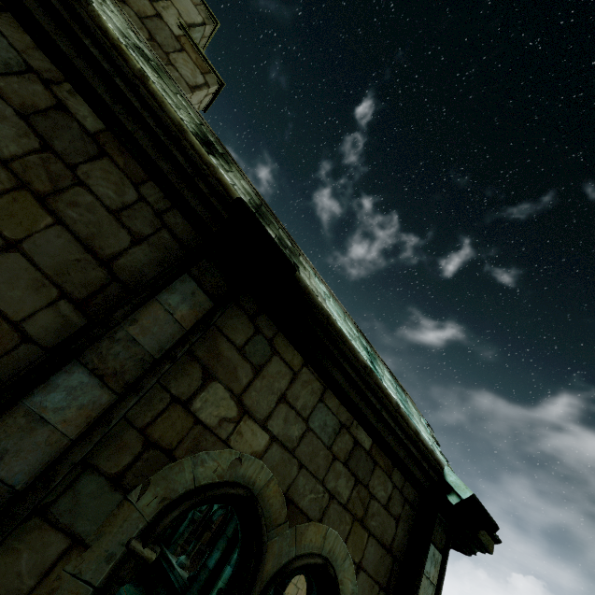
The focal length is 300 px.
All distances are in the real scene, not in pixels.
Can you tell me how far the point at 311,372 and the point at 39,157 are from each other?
269 centimetres

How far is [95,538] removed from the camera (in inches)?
69.1

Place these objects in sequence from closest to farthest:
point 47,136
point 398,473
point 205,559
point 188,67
point 47,136 → point 398,473 → point 188,67 → point 205,559

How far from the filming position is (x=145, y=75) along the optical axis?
228cm

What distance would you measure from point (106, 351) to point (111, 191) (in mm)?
1185

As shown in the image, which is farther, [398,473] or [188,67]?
[188,67]

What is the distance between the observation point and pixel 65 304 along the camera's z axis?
6.25ft

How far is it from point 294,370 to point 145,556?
165 cm

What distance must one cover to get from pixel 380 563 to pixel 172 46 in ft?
24.0

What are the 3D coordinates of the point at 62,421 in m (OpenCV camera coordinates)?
(-1.31, 0.69, 1.67)

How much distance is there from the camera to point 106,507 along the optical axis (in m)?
1.82

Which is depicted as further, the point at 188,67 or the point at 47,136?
the point at 188,67

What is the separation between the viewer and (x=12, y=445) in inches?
60.3

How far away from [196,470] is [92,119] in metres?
2.70

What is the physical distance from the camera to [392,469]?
346 centimetres

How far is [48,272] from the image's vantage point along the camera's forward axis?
1.88m

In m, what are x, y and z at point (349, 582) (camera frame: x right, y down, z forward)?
(0.49, 2.65, 2.77)

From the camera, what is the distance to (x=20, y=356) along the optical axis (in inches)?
67.8

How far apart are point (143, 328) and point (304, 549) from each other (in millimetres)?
2313

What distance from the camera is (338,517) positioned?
2.85 meters

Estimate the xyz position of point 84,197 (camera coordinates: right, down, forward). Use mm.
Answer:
(-1481, -693, 2082)

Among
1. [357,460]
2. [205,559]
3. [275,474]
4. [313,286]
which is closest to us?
[275,474]
